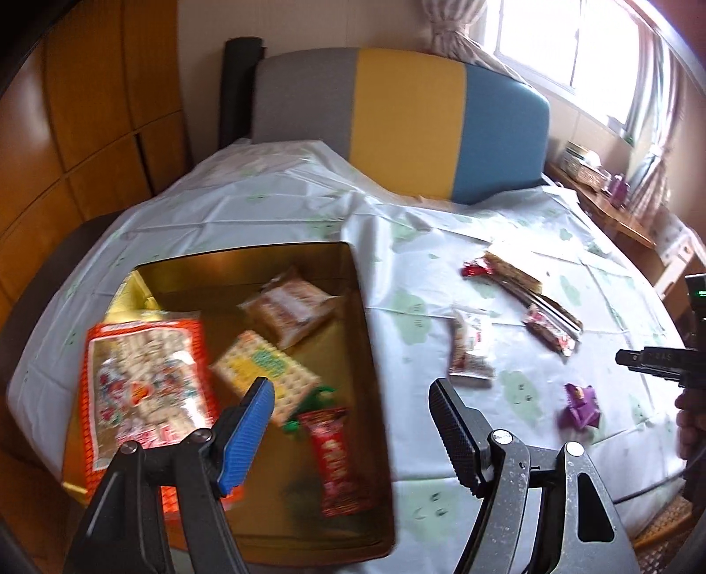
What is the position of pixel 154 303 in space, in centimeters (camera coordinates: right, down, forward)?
(-25.1, -0.5, 28.0)

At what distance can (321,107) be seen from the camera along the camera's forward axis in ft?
2.411

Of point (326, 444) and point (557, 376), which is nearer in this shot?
point (326, 444)

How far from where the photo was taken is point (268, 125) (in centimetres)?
78.2

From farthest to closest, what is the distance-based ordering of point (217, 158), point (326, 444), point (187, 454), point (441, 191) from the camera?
point (441, 191), point (217, 158), point (326, 444), point (187, 454)

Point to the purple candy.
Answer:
[581,404]

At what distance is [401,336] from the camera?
0.262 metres

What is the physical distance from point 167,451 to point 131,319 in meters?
0.253

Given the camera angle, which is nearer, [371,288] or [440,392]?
[440,392]

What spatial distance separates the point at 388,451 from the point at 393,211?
37.4 centimetres

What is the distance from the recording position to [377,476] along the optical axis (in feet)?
0.536

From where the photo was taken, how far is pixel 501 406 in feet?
0.715

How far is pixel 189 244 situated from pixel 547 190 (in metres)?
1.070

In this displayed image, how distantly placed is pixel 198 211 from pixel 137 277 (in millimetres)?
216

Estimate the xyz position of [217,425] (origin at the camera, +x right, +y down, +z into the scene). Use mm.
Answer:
(-45, 40, 77)

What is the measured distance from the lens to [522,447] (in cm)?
6.2

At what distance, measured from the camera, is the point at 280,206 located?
1.396ft

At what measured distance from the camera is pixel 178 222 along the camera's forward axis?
40.2 cm
